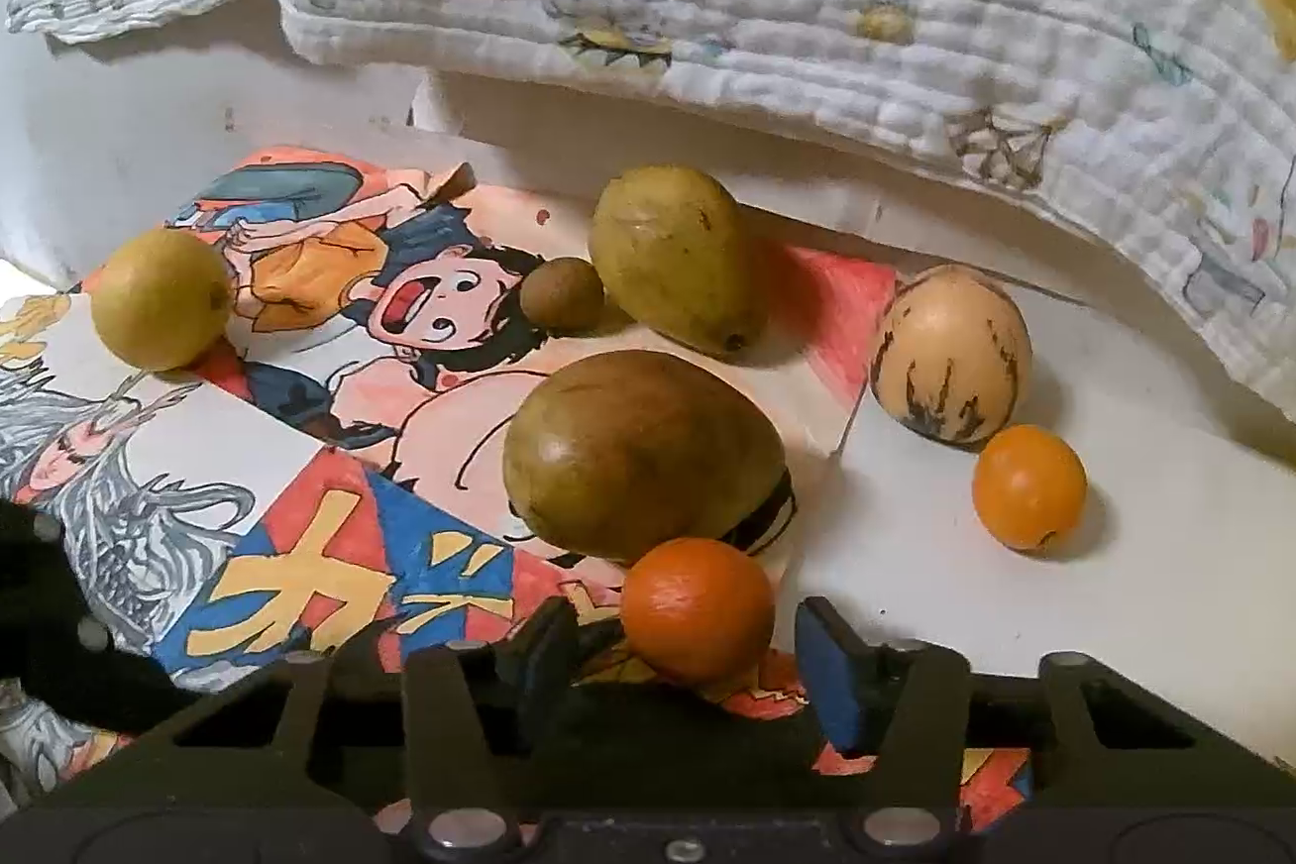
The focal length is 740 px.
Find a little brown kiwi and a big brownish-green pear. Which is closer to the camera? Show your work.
Little brown kiwi: at (562, 294), depth ≈ 25.3 cm
Big brownish-green pear: at (644, 453), depth ≈ 16.0 cm
Comparison: 16.0 < 25.3
Closer to the camera: big brownish-green pear
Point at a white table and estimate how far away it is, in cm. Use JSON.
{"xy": [1174, 596], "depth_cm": 18.3}
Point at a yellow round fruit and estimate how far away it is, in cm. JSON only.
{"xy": [163, 299], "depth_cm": 21.5}
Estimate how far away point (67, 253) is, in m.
0.641
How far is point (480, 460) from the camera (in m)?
0.216
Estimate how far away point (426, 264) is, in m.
0.290
